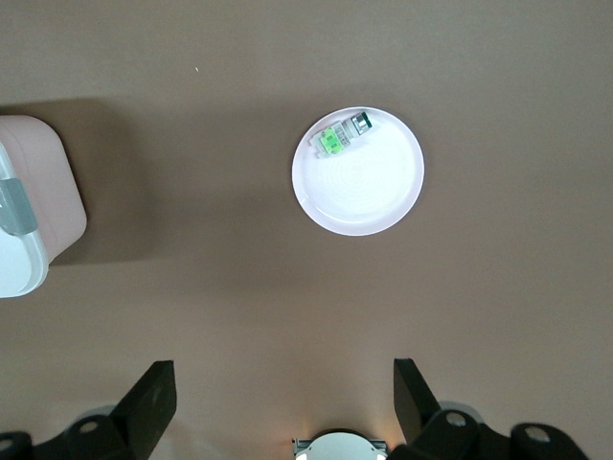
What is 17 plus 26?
43.
What's the 3D distance the point at (356, 172) to the spot at (363, 49), in centimetres? Return JSON.
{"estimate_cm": 16.1}
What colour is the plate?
White.
Please report the distance between the lens and the point at (356, 172). (in centimetres) Return JSON.
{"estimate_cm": 53.7}
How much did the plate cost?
Can't tell from the photo.
Give me the depth of the spot at (430, 421). (in centimetres) Return JSON.
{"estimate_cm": 10.8}
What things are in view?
There's a round plate with a small device on it, a lidded container at the left, and black robot parts with a rounded object between them at the bottom.
